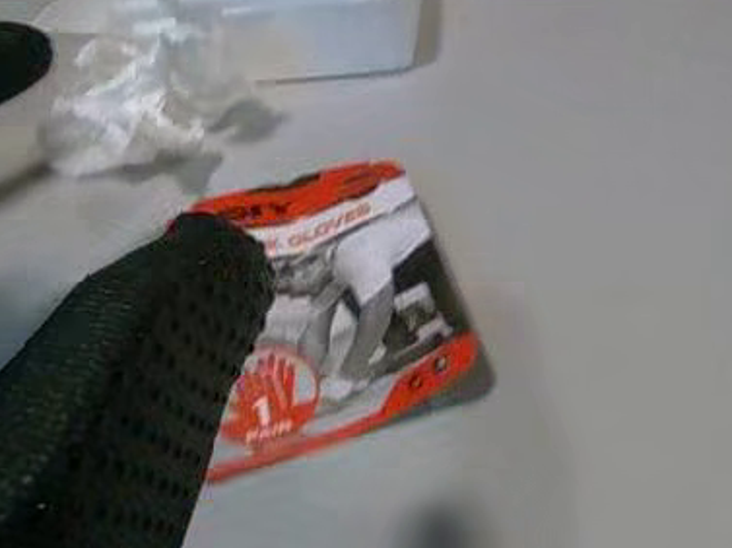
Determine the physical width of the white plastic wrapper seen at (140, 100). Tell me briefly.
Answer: Measured across, the white plastic wrapper seen at (140, 100) comes to 6.8 cm.
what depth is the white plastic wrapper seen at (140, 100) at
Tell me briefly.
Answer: The white plastic wrapper seen at (140, 100) appears at a camera distance of 27.2 cm.
